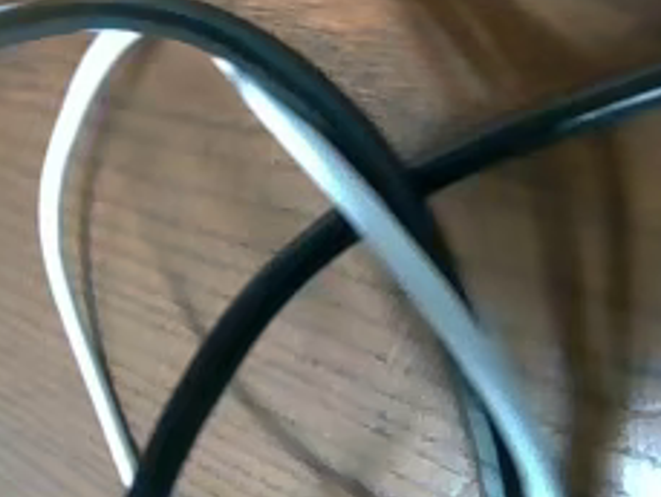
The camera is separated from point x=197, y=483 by 0.16 m.
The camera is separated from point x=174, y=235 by 0.14 m.
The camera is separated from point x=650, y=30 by 0.09 m.
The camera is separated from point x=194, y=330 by 0.15 m.
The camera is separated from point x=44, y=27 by 0.15 m.
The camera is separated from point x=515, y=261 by 0.10 m.
